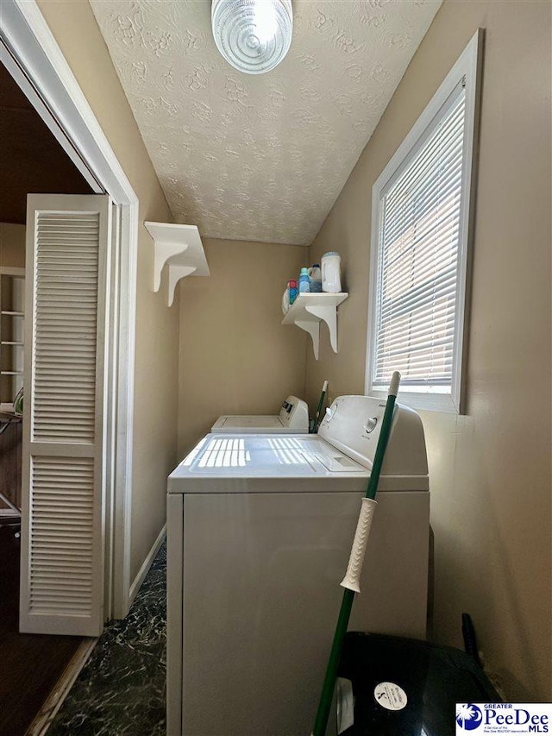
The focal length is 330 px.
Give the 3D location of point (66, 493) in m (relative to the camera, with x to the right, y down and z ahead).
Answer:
(-0.96, 0.58, 1.52)

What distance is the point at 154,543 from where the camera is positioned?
2.14 meters

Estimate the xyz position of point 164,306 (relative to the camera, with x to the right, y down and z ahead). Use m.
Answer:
(-0.77, -0.42, 2.28)

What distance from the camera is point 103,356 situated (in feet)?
4.97

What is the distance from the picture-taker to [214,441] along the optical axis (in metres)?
1.40

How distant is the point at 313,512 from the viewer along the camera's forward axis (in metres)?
0.89

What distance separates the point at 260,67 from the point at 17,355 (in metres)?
2.87

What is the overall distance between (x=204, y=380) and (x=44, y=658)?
6.28ft

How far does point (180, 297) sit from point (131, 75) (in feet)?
5.51

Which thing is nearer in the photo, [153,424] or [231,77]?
[231,77]

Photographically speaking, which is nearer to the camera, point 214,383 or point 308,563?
point 308,563

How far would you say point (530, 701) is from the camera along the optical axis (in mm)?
688

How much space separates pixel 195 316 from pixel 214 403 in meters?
0.79

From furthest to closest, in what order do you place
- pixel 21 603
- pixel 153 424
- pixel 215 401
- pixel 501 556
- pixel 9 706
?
pixel 215 401 > pixel 153 424 > pixel 21 603 > pixel 9 706 > pixel 501 556

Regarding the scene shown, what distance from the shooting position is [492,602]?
0.80 meters

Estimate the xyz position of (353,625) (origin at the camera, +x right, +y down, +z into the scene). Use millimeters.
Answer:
(211, 703, 902)

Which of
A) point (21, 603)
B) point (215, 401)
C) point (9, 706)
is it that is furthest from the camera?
point (215, 401)

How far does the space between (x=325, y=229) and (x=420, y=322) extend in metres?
1.60

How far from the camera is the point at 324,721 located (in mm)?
719

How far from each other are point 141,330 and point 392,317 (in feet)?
4.18

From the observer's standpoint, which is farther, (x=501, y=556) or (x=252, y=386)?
(x=252, y=386)

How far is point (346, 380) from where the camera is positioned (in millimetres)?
1900

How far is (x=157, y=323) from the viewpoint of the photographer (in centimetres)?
212
